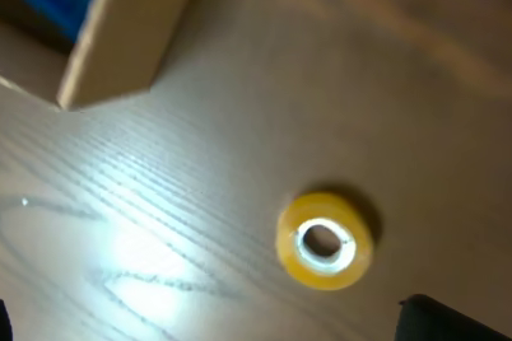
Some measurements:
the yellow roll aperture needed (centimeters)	5.6
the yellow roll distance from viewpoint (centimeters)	25.3
